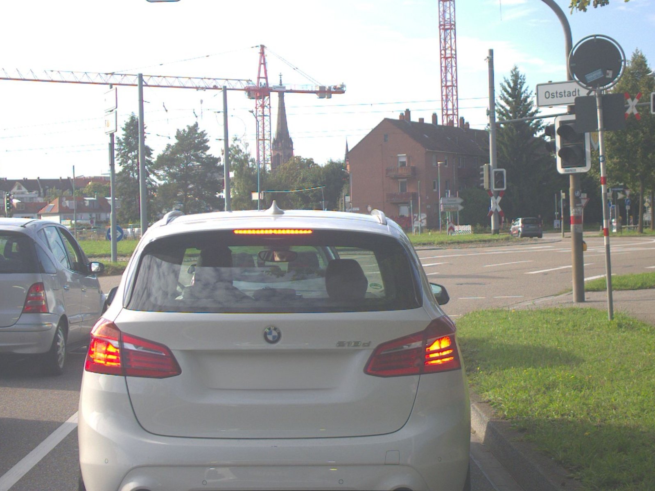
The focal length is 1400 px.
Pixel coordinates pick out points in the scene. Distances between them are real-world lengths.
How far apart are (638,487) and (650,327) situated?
981 cm

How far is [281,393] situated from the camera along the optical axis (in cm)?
586

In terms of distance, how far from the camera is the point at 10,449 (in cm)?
941

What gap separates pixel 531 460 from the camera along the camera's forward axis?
822cm

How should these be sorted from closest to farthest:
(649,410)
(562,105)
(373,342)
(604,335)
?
(373,342) < (649,410) < (604,335) < (562,105)

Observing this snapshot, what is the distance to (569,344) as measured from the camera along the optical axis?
14.4m

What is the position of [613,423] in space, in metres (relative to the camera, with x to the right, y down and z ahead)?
(1.87, 1.16, 9.23)

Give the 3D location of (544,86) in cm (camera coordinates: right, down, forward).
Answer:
(369, -269, 2394)

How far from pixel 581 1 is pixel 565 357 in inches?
178

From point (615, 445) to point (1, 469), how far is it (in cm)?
375

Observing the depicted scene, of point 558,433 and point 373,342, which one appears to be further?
point 558,433

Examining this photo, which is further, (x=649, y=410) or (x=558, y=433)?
(x=649, y=410)

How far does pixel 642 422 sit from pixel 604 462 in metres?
1.45

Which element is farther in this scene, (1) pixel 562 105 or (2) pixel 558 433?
(1) pixel 562 105

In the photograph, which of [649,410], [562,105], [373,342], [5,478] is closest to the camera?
[373,342]

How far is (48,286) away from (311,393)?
7985 millimetres

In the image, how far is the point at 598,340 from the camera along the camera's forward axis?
15022 millimetres

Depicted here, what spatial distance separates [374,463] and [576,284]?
24.6 meters

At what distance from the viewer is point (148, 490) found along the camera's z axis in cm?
578

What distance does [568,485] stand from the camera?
24.3ft

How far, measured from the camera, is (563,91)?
78.3 ft

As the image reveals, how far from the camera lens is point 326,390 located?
593cm

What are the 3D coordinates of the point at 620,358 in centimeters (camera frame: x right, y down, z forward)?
(277, 106, 1333)
